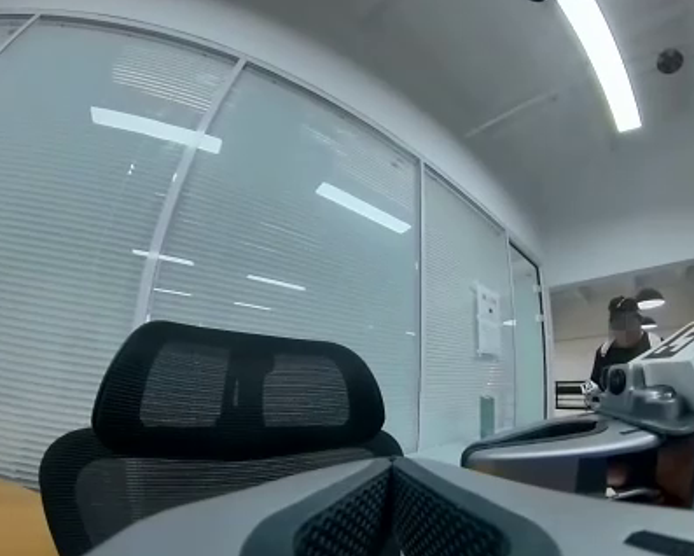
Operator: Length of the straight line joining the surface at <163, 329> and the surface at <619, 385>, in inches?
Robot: 17.2 inches.
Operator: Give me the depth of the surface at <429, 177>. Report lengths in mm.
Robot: 1533 millimetres.
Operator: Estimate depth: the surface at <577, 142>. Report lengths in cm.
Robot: 198.1 centimetres.
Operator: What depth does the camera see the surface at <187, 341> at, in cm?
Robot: 30.8 centimetres.
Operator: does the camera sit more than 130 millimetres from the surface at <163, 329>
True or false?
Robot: True.
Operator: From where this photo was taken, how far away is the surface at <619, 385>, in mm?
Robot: 106 millimetres.
